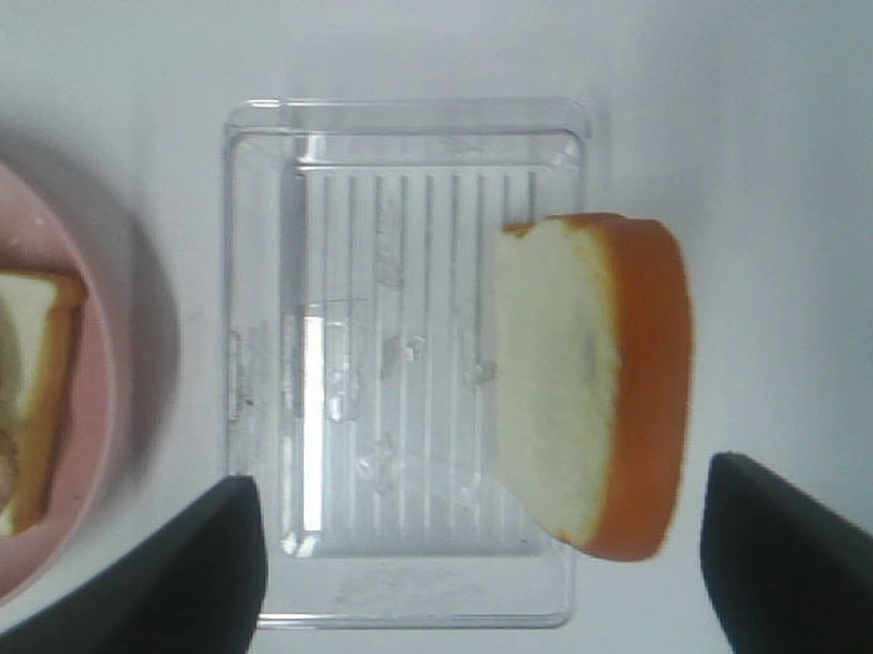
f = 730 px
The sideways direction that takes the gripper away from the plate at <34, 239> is right.
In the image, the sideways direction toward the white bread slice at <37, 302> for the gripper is left.
